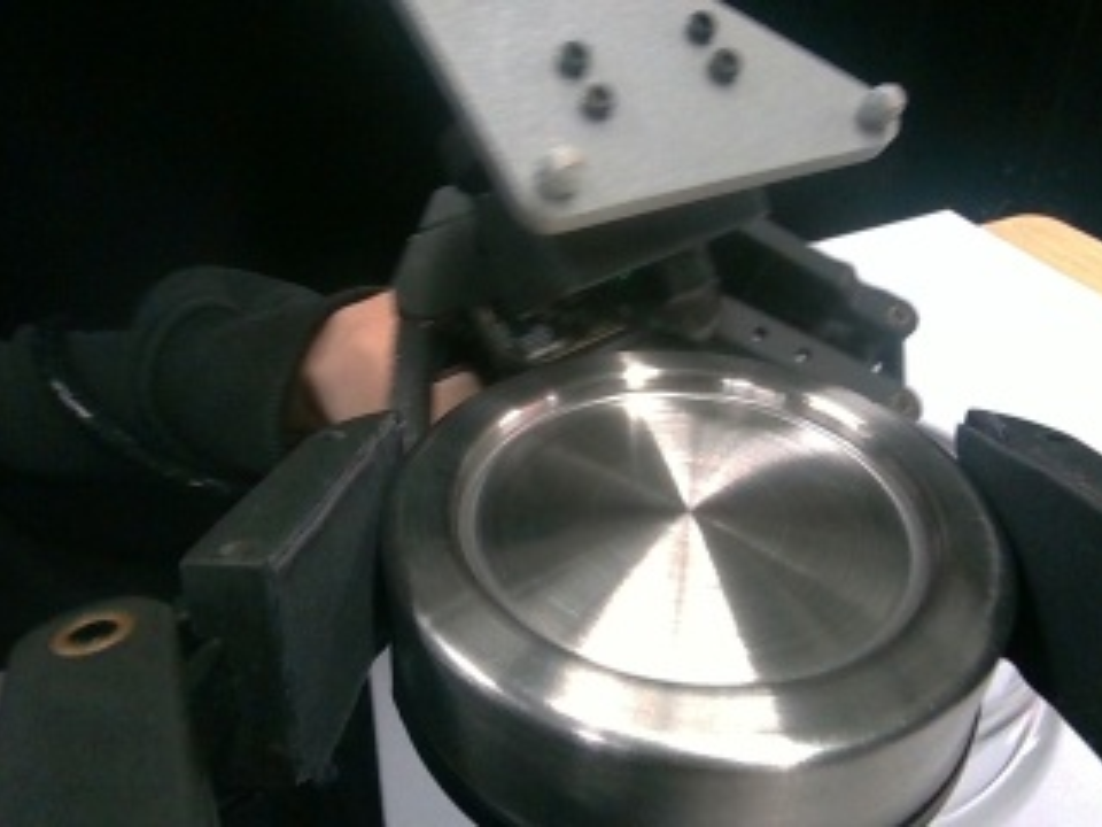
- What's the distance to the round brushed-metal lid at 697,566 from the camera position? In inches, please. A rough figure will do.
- roughly 3 in
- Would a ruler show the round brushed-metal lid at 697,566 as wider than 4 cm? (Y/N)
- Y
